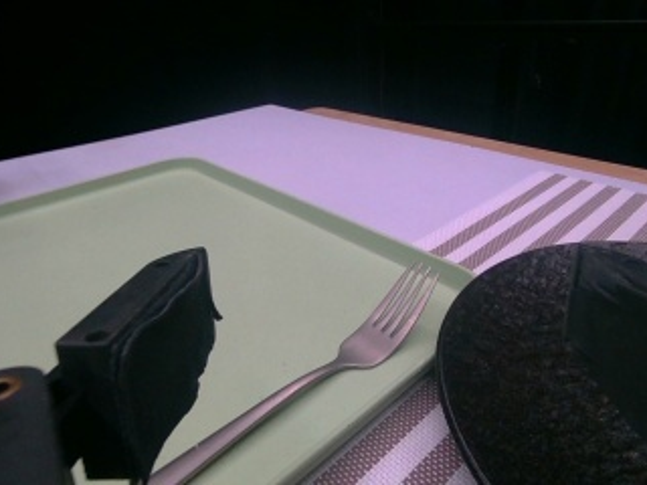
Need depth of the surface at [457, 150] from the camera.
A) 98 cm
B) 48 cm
B
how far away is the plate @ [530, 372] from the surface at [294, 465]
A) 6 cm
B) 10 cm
B
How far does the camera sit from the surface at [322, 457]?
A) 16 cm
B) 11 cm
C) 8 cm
A
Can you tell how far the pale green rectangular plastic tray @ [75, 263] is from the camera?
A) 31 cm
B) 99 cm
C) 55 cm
A
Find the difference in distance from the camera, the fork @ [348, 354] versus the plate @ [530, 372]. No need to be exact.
3 cm
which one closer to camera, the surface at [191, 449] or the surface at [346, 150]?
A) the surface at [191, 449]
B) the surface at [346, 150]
A
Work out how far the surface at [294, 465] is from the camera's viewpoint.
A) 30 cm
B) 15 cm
B
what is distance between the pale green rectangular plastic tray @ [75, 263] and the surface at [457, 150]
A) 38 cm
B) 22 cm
A
